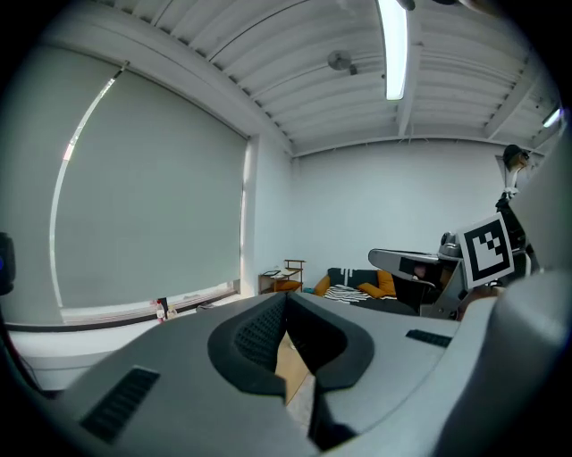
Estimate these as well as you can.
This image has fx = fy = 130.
(1) Which has the lower depth value, the point at (394,241) or the point at (348,152)?
Solution: The nearer one is the point at (394,241).
(2) Which has the lower depth value, the point at (364,261) or the point at (255,294)?
Solution: The nearer one is the point at (255,294).
(3) depth from camera for the point at (325,261)
Solution: 2.39 meters from the camera.
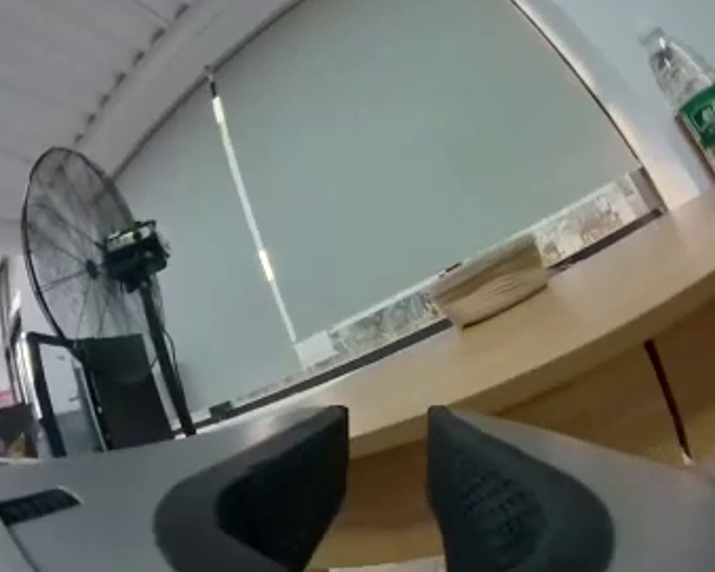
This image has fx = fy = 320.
(4) Which has the lower depth value, the point at (298,83) or the point at (458,112)?
Solution: The nearer one is the point at (458,112).
(5) depth from camera for the point at (437,241)
Solution: 1.39 meters from the camera.
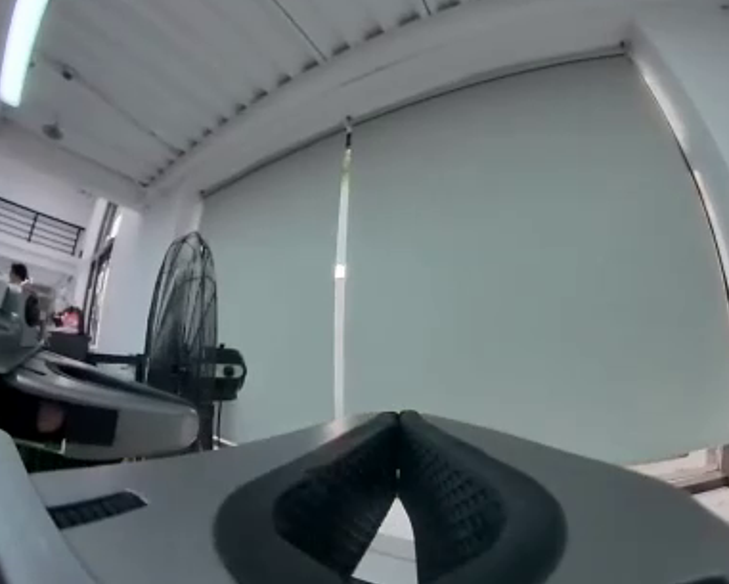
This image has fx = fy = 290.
(6) Which has the lower depth value, the point at (301,211) or the point at (431,213)?
Solution: The nearer one is the point at (431,213).
(7) depth from camera for the point at (546,332)
Solution: 1.08 meters from the camera.
